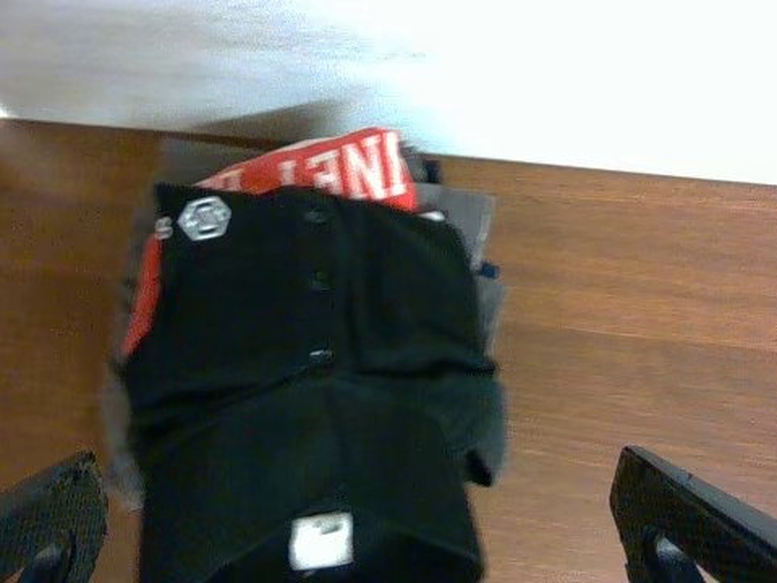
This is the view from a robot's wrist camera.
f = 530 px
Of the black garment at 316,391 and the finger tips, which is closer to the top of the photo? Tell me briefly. The black garment at 316,391 is closer to the top edge than the finger tips.
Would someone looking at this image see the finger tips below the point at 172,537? No.
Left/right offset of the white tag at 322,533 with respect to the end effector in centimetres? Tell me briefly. 2.0cm left to line up with the white tag at 322,533.
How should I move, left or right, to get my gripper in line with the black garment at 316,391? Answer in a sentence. I'm going with left.
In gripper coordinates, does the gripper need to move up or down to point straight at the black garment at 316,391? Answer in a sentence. In the gripper's frame, the vertical direction toward the black garment at 316,391 is down.
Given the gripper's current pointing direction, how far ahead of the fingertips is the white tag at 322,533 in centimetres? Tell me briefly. 12.0cm in the pointing direction.
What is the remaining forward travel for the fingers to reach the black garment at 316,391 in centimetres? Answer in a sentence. It's 14.3cm.
